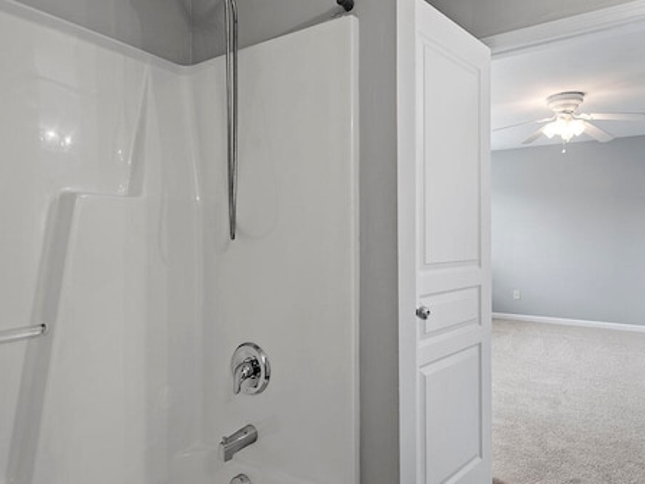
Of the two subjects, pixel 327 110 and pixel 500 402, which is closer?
pixel 327 110

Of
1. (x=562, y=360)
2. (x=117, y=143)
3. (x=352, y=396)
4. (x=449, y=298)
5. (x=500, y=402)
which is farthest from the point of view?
(x=562, y=360)

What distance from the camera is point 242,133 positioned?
1.53 m

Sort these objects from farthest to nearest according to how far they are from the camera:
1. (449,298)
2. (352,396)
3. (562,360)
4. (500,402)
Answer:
(562,360) → (500,402) → (449,298) → (352,396)

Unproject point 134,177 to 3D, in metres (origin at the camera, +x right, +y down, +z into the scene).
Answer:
(-0.62, -0.21, 1.57)

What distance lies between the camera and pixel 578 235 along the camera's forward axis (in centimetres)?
627

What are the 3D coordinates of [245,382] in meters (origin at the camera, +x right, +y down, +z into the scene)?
(-0.25, 0.46, 1.51)

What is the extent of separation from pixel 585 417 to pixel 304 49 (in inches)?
120

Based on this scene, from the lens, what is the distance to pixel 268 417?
1444 mm

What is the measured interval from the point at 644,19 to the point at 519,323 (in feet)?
17.8

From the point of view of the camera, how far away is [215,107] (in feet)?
5.32

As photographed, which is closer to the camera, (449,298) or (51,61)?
(51,61)

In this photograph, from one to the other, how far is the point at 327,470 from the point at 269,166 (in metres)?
0.92

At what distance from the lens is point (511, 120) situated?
5238 mm

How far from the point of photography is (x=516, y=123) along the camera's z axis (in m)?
5.36

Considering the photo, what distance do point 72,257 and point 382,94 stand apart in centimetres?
99

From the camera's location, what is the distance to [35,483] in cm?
126

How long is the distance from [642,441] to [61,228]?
3.20m

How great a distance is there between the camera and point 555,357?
15.1 feet

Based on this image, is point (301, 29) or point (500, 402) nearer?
point (301, 29)

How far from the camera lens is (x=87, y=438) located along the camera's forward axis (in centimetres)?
138

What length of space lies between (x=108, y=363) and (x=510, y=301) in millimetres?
6564

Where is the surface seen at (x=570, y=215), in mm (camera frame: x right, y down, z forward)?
(3537, -378, 6328)
